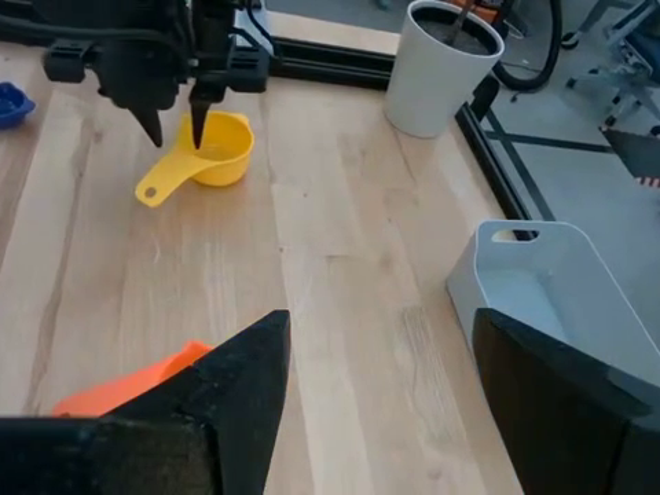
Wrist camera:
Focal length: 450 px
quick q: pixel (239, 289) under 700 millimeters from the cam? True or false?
True
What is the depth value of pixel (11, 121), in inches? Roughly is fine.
Around 17 inches.
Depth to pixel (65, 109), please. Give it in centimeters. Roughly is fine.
It's 49 centimeters away.
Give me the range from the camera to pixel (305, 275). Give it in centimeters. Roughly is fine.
I'd estimate 44 centimeters.
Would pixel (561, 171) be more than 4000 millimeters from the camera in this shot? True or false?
False
